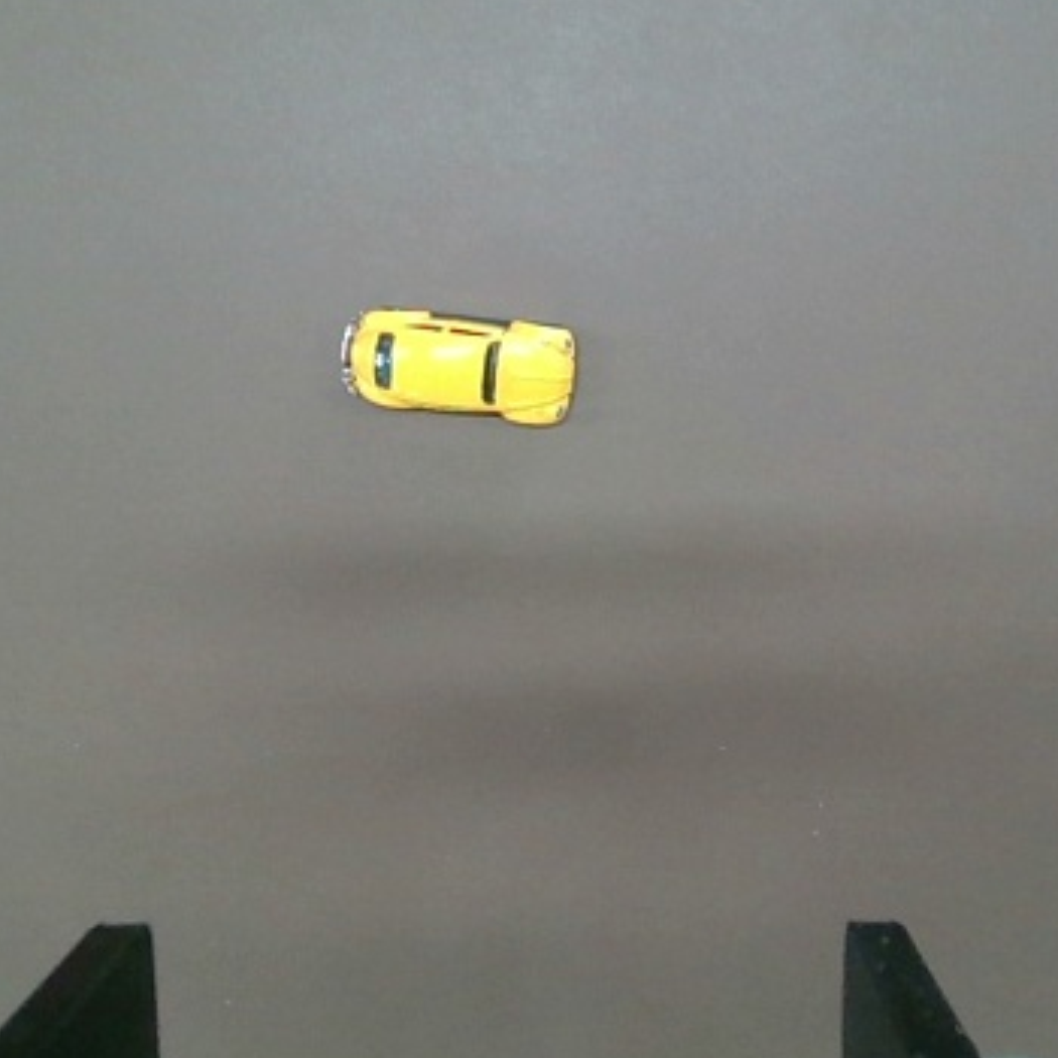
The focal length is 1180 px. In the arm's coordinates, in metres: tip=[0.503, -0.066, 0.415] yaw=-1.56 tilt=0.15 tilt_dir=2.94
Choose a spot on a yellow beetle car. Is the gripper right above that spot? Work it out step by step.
Yellow beetle car: at (403, 358)
Going straight down, the gripper lands at: (582, 433)
Offset right in the picture ≈ -0.081 m
Offset up in the picture ≈ 0.042 m
Picture right, in the arm's axes = (cos(yaw), sin(yaw)) = (cos(-1.56), sin(-1.56)) = (0.011, -1.000)
Picture up, in the arm's axes = (-sin(yaw), cos(yaw)) = (1.000, 0.011)
Move = offset right × picture right + offset up × picture up = -0.081 × (0.011, -1.000) + 0.042 × (1.000, 0.011) = (0.041, 0.081) m
New position = tip + move = (0.503, -0.066) + (0.041, 0.081) = (0.544, 0.015) m
Length of the move = √(0.041² + 0.081²) = 0.091 m
Lined up (within 0.02 m)? 0.091 ≥ 0.02, so no
